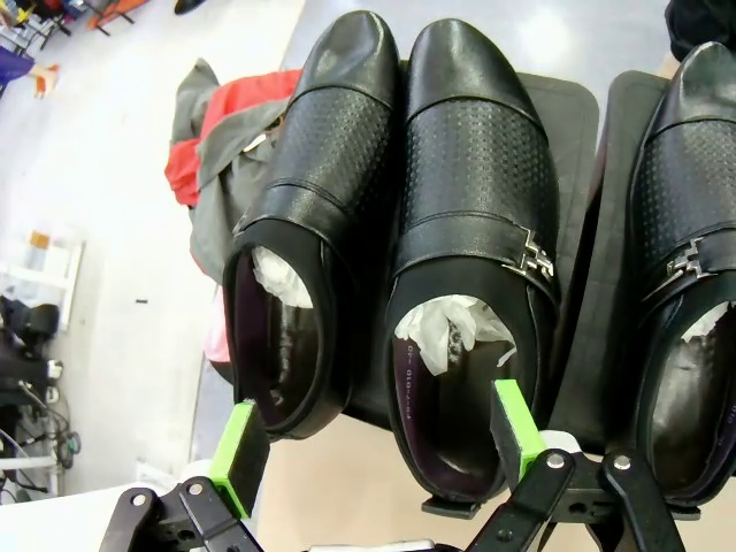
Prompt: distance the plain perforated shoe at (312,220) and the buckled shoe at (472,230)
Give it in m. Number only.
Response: 0.076

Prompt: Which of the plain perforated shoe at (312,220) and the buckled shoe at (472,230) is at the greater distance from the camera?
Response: plain perforated shoe

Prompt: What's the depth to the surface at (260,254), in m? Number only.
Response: 0.229

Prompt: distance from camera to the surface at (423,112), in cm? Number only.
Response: 20.2

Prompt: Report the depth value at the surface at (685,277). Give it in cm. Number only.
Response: 14.8

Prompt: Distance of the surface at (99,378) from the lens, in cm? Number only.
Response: 171.1

